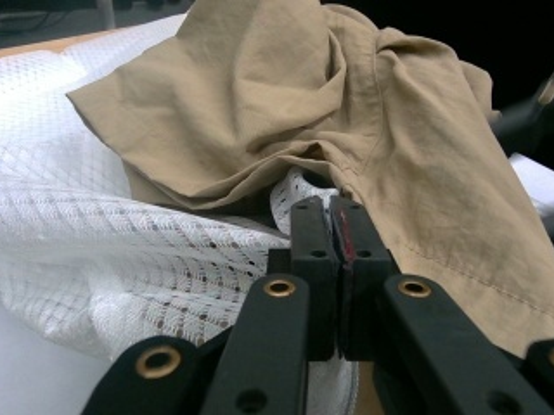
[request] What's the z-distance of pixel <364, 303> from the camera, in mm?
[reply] Depth: 79 millimetres.
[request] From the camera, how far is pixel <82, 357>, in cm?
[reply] Approximately 17.7 centimetres.
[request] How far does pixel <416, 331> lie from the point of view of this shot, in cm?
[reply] Depth: 5.9 centimetres.
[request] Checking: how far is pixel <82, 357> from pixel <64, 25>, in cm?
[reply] It's about 194.9 centimetres.
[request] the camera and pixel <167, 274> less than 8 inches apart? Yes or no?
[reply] Yes
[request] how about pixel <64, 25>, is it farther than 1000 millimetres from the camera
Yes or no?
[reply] Yes
